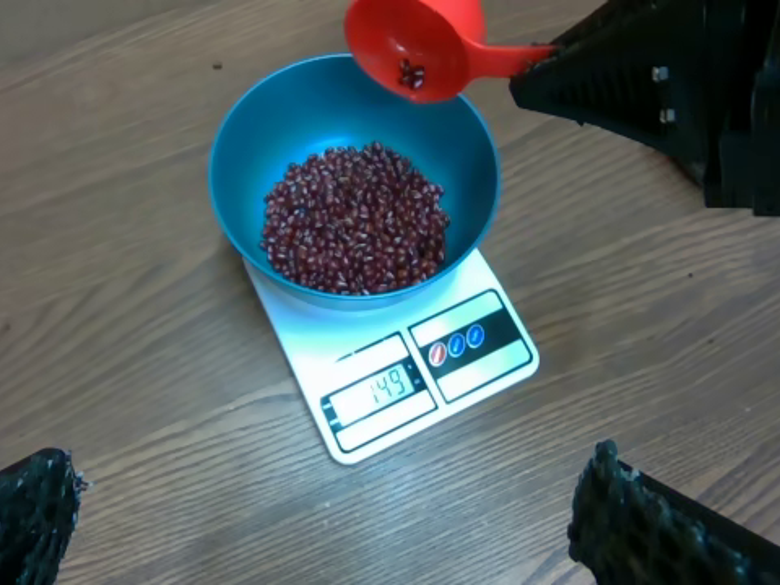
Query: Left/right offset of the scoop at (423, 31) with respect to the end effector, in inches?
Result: 1.5 to the right
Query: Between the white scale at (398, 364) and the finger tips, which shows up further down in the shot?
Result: the finger tips
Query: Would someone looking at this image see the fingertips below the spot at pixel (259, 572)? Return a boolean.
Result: false
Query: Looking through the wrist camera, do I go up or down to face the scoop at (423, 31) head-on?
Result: up
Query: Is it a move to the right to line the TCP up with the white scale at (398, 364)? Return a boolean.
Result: true
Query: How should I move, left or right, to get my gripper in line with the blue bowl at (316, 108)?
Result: left
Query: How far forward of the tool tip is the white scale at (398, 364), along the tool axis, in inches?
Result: 8.6
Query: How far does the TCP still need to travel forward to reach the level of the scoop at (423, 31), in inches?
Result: 7.4
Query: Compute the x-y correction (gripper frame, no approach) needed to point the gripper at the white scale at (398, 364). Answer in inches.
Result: 1.7 to the right; 4.7 down
